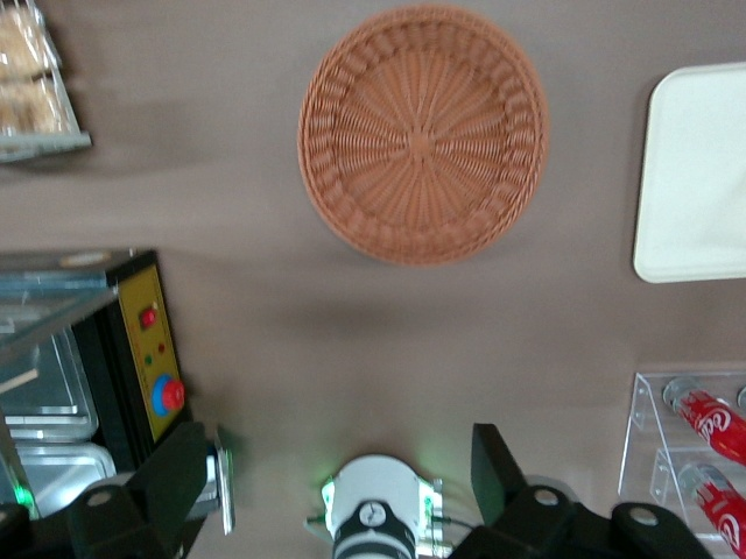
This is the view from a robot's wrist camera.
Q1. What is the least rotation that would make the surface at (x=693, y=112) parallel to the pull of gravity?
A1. 89°

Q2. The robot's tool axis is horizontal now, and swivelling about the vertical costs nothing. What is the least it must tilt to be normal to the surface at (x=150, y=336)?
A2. 2°

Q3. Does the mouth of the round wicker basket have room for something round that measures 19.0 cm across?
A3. yes

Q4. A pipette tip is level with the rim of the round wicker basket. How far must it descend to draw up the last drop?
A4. 4.6 cm

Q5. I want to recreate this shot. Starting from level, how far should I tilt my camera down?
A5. 71°

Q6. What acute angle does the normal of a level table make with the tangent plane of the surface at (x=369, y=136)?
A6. 90°

